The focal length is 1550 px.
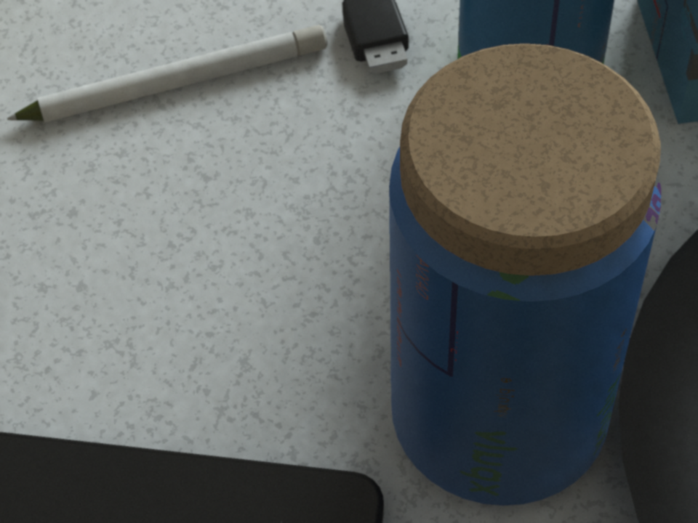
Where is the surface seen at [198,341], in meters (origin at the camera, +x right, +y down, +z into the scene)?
(-0.048, 0.026, 0.499)

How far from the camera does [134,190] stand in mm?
533

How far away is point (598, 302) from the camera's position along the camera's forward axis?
37.2cm

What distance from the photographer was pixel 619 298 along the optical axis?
1.243 feet

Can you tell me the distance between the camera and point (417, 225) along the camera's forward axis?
1.222ft

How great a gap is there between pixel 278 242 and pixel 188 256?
3.0 centimetres

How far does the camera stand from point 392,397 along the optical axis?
1.509ft

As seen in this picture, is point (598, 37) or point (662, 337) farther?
point (598, 37)

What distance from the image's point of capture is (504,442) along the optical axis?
16.68 inches

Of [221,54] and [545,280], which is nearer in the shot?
[545,280]

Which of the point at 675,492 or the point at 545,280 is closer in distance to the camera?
the point at 545,280

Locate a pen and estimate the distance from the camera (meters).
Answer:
[174,75], 0.551 meters

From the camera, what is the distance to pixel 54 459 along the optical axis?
46.7 cm

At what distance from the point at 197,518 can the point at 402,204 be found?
132mm

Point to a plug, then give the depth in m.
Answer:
(376, 33), 0.556 m

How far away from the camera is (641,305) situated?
50.2cm

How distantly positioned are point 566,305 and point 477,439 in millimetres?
72

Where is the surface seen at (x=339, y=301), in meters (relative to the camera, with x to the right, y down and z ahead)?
(-0.003, 0.013, 0.506)

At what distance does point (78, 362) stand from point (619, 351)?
179 millimetres
